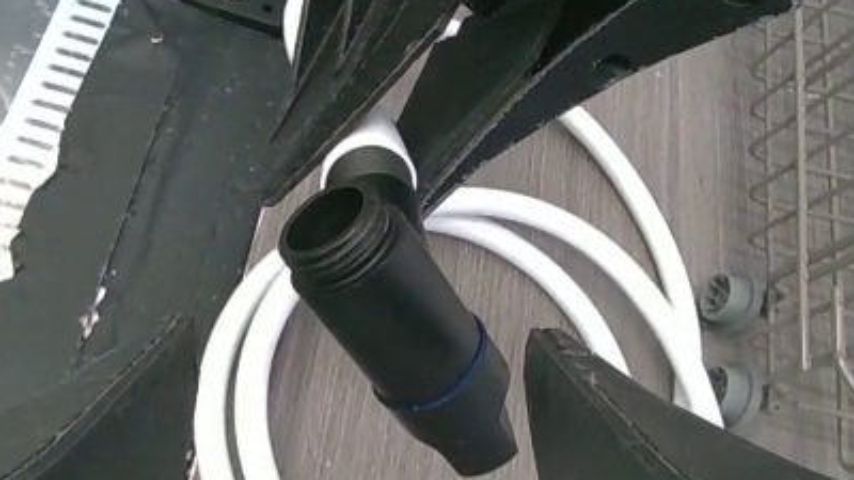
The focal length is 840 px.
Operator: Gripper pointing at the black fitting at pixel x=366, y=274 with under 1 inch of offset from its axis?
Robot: yes
